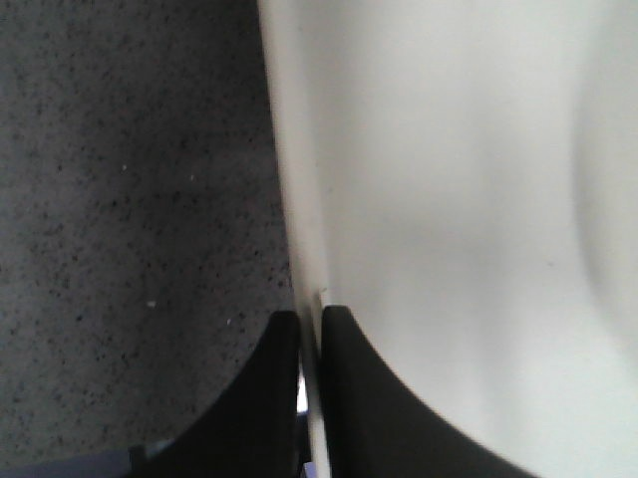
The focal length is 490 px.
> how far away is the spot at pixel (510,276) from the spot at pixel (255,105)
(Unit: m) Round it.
0.14m
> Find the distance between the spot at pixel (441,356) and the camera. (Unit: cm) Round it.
15cm
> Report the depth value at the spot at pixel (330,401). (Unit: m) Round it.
0.10m
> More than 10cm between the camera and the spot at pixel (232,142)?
Yes
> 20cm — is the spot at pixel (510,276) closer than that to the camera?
Yes
